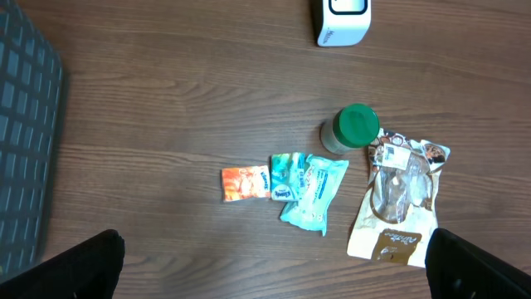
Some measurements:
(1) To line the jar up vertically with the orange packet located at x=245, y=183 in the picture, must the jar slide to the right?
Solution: No.
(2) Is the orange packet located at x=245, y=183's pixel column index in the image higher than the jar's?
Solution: No.
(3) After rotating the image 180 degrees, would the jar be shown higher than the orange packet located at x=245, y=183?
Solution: No.
